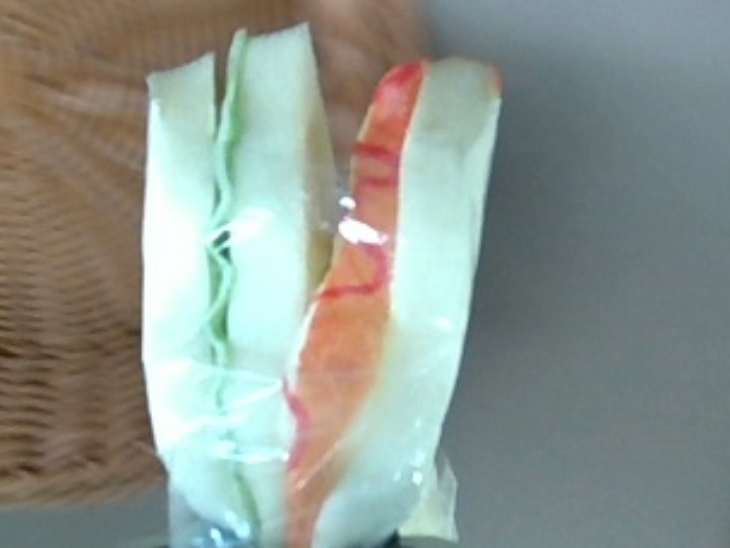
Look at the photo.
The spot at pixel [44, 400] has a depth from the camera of 13.9 in.
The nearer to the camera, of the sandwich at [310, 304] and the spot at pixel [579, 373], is the sandwich at [310, 304].
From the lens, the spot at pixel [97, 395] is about 13.7 in away.
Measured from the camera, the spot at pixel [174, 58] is 12.4 in away.
